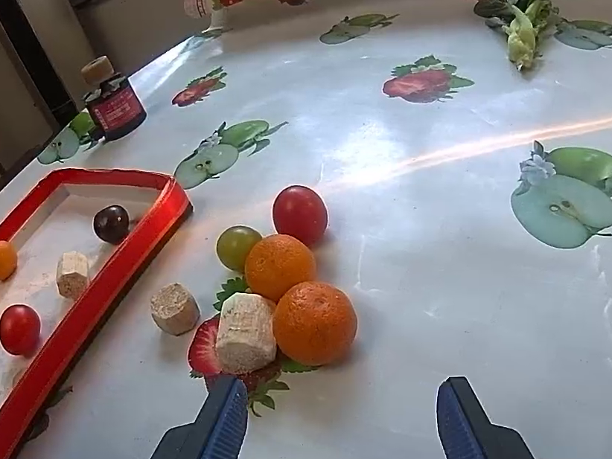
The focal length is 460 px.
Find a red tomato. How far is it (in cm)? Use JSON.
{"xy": [300, 216], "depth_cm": 24.1}
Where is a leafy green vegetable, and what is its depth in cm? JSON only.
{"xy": [520, 27], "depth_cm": 34.8}
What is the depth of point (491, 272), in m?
0.213
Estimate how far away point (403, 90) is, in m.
0.354
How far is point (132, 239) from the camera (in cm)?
26.4
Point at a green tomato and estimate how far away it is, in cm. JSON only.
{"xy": [240, 246], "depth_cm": 24.3}
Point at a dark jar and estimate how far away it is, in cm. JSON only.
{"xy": [115, 109], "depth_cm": 44.0}
